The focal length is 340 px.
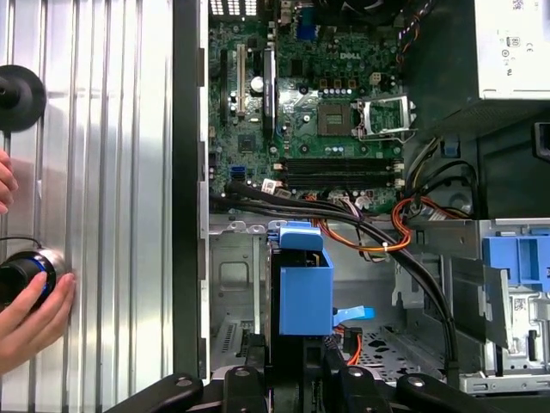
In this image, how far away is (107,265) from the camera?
0.42 meters

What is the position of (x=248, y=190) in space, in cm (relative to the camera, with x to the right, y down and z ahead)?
(-2.7, -2.0, 35.2)

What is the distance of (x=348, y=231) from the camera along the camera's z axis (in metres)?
0.44

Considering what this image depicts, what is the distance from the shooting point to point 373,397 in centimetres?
9.2

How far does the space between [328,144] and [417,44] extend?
0.513 feet

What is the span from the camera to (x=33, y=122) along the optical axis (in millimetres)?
422

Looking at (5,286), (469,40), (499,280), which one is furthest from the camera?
(5,286)

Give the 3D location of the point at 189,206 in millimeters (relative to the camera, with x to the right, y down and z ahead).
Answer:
(-65, -3, 258)

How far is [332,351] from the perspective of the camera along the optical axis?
12.7 cm

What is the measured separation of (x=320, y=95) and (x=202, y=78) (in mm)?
200

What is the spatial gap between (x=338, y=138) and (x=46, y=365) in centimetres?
45.5

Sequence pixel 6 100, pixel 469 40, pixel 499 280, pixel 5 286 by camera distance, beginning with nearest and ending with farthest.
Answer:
pixel 499 280 → pixel 469 40 → pixel 5 286 → pixel 6 100

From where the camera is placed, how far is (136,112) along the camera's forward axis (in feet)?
1.41

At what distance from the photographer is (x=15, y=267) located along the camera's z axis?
14.62 inches

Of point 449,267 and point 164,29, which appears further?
point 164,29

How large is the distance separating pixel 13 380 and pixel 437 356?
0.49m

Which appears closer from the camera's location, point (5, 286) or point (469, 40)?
point (469, 40)

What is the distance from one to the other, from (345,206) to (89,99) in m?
0.35

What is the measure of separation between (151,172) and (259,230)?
217 mm

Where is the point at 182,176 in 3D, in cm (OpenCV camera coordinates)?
(-7.1, -2.6, 25.9)

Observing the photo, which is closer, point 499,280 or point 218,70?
point 499,280

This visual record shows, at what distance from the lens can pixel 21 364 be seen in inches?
15.13

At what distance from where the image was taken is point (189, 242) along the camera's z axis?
257 millimetres
